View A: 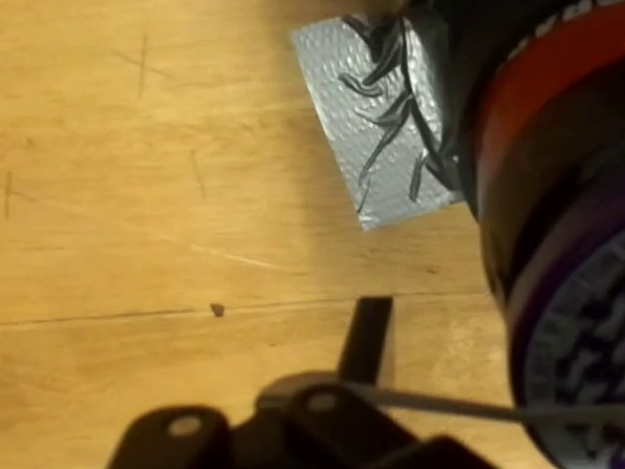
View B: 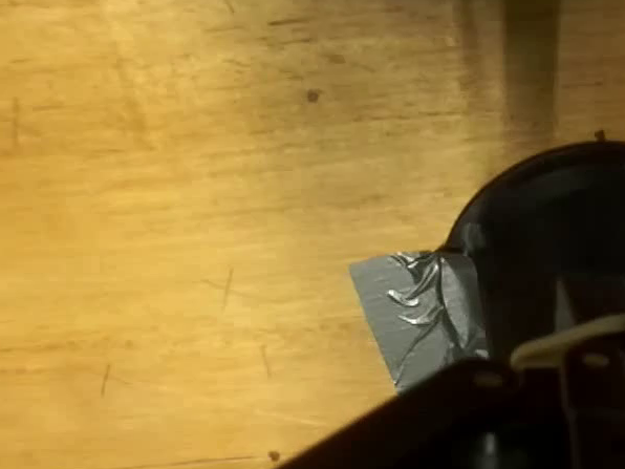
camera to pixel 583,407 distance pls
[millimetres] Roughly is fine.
104 millimeters

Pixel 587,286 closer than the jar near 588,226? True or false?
true

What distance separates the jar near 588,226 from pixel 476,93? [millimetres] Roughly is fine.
55 millimeters

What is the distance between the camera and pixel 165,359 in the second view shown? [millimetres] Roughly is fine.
314 millimeters

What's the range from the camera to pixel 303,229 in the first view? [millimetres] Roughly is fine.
264 millimeters

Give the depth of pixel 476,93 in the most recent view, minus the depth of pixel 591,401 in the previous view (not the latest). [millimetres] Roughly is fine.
130 millimeters

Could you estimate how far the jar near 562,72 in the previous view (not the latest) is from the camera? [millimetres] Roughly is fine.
125 millimeters

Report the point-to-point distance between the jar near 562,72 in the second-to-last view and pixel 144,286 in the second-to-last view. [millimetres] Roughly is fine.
196 millimeters

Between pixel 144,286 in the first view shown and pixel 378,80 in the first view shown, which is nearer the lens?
pixel 378,80 in the first view shown

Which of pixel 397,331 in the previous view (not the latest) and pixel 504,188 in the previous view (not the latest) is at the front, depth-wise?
pixel 504,188 in the previous view (not the latest)

